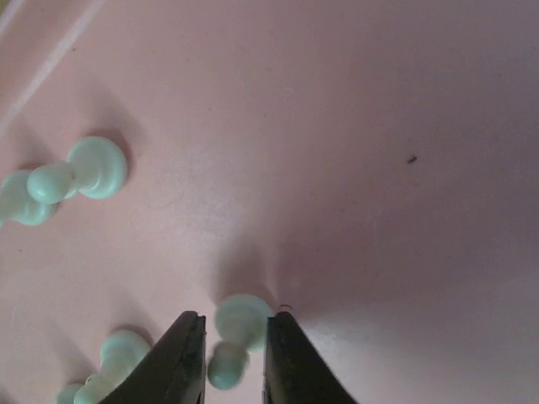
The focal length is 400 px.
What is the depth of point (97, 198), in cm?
10.6
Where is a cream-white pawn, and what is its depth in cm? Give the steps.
Location: (94, 168)
Endpoints: (30, 174), (127, 164)
Span in pixels = sqrt((127 - 30)**2 + (174 - 164)**2) = 98 px
Physical span ~ 2.3 cm
Depth = focal length * physical span / span in pixels = 400 * 2.3 / 98 = 9.4 cm
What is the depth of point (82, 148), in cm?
9.7
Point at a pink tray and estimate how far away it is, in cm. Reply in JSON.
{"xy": [332, 117], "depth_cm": 8.4}
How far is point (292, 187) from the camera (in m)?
0.091
